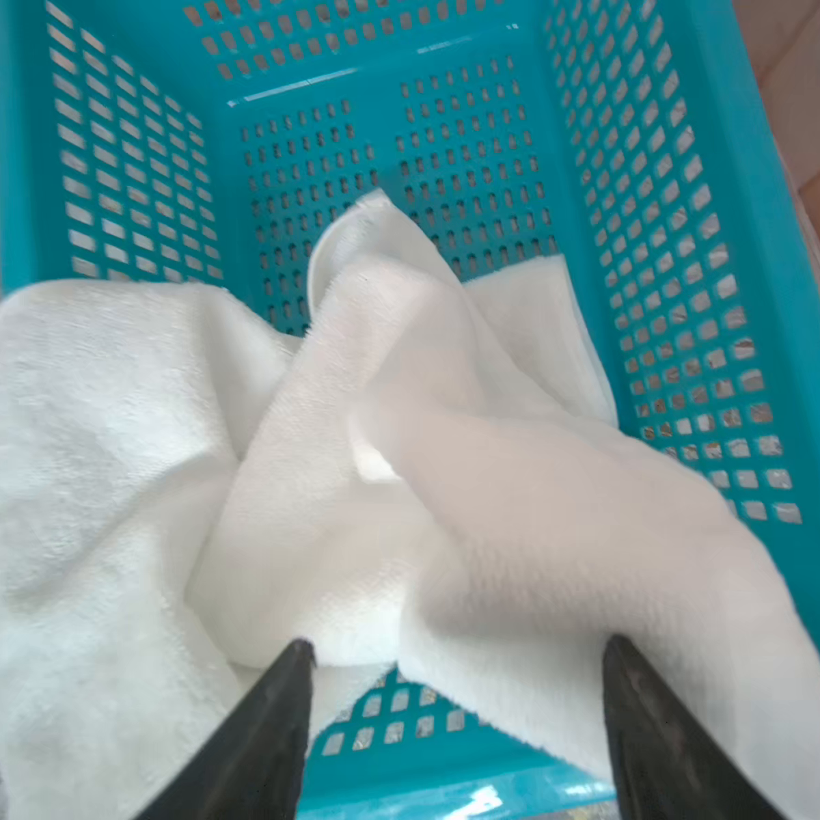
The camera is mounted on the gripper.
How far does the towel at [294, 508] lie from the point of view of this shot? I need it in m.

0.143 meters, roughly.

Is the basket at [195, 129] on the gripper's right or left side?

Left, no doubt.

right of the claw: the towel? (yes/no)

no

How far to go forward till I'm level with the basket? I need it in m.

0.228 meters in the pointing direction.

